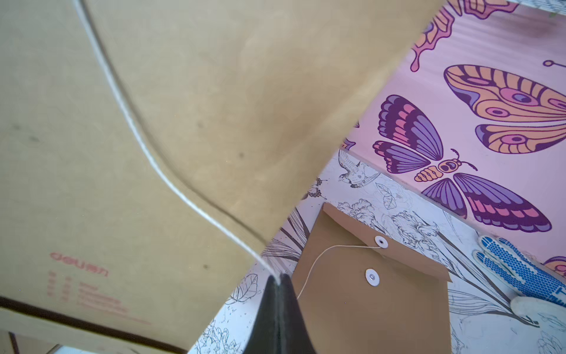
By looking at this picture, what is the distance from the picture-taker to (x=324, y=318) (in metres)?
0.286

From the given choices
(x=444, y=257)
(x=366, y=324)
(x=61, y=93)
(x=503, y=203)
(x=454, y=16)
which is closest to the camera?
(x=61, y=93)

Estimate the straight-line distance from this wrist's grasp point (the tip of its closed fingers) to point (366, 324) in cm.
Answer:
27.9

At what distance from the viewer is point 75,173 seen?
0.072m

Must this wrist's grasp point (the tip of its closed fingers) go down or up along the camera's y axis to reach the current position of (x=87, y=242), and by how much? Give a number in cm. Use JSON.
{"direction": "up", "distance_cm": 2.3}

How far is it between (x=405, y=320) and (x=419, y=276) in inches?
3.01

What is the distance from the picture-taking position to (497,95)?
13.03 inches

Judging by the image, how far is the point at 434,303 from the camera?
0.317 m

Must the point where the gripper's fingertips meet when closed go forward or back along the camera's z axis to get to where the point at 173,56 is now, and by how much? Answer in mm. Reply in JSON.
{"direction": "back", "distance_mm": 38}

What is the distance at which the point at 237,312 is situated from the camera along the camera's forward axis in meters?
0.280

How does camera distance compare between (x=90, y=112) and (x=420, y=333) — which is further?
(x=420, y=333)

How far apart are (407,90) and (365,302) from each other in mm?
376

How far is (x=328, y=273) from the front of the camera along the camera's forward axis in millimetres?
325

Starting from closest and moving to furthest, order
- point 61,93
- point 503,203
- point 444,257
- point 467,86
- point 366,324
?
point 61,93 < point 366,324 < point 467,86 < point 444,257 < point 503,203

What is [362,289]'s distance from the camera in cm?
31.6

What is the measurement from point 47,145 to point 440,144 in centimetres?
54.3

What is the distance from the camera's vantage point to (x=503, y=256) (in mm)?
370

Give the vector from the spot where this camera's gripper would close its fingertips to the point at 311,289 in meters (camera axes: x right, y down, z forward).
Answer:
(0.051, 0.117, 0.213)

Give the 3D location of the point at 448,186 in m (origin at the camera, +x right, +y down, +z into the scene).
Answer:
(0.382, 0.028, 0.444)

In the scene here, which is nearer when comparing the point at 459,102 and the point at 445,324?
the point at 445,324

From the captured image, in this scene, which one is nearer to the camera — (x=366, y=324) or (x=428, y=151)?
(x=366, y=324)

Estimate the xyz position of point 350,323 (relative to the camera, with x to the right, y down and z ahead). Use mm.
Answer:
(104, 201, 286)

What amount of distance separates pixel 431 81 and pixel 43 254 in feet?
1.705

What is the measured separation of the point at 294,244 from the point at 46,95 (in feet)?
1.104

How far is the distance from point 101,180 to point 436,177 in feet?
1.865

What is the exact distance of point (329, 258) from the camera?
0.341 metres

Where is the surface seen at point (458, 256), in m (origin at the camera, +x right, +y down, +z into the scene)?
(0.344, 0.148, 0.379)
